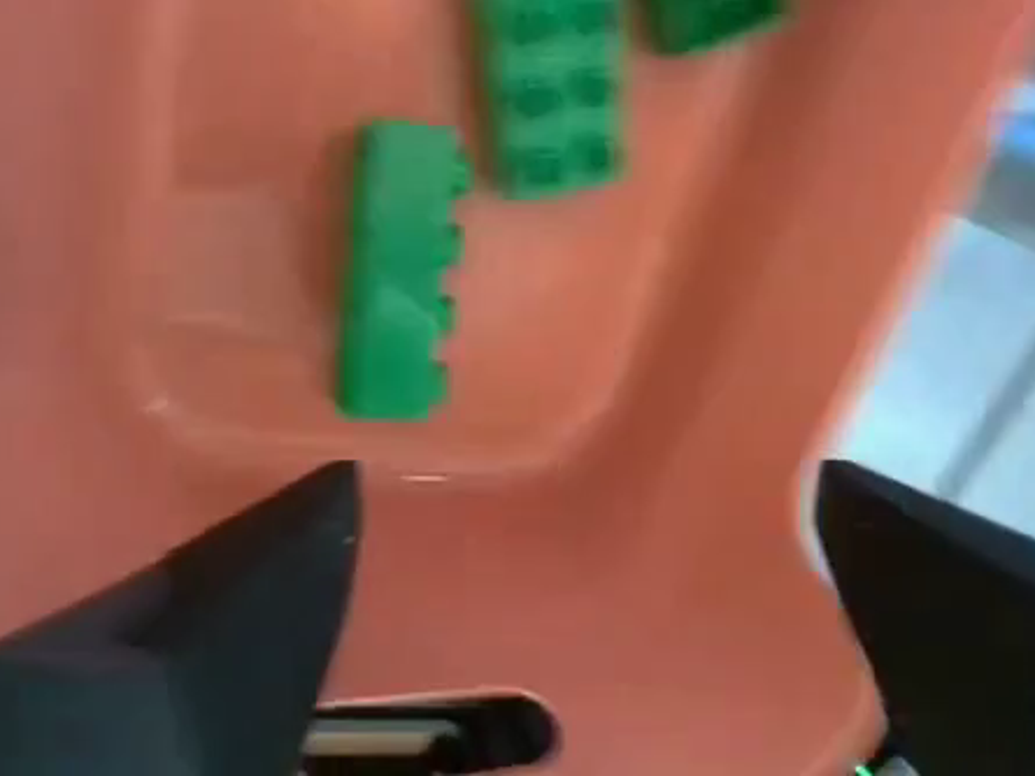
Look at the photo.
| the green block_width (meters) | 0.026 |
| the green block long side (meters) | 0.081 |
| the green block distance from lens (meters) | 0.199 |
